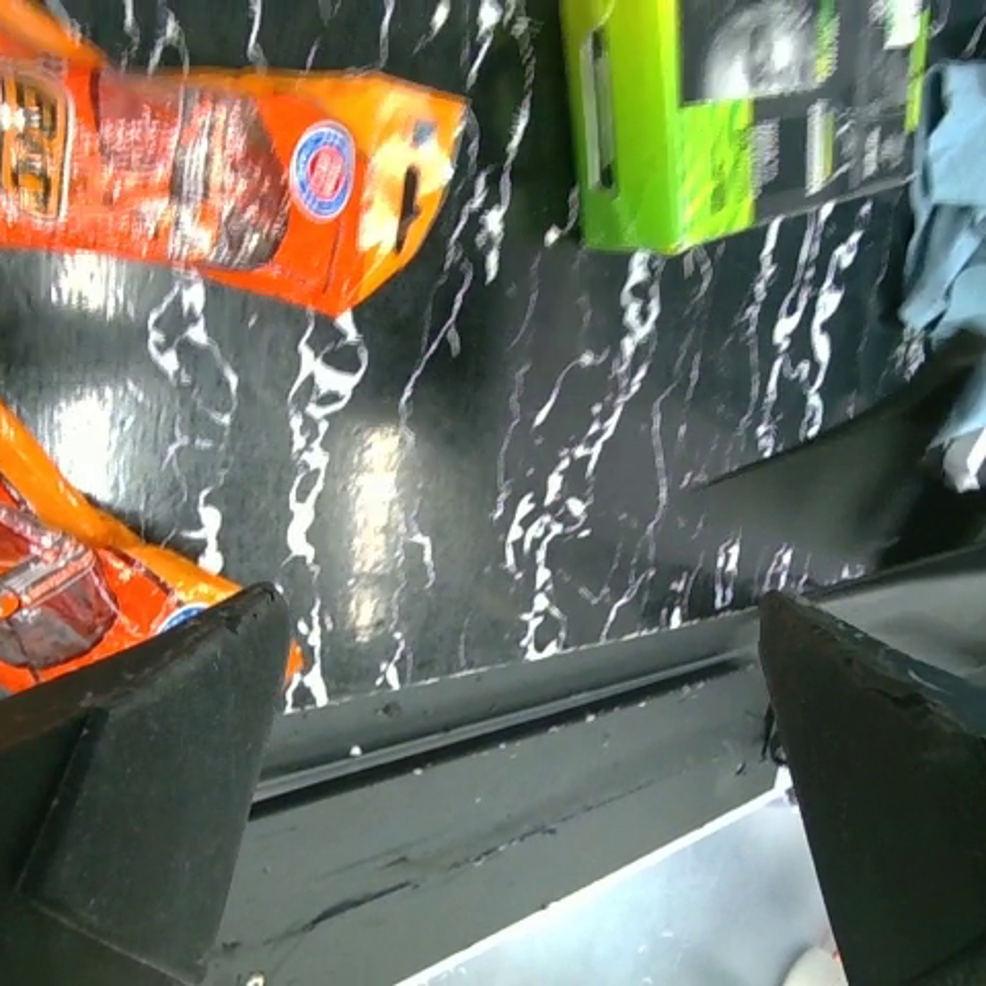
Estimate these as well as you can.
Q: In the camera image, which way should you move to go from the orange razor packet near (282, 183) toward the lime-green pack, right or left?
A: right
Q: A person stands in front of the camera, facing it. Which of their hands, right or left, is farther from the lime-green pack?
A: right
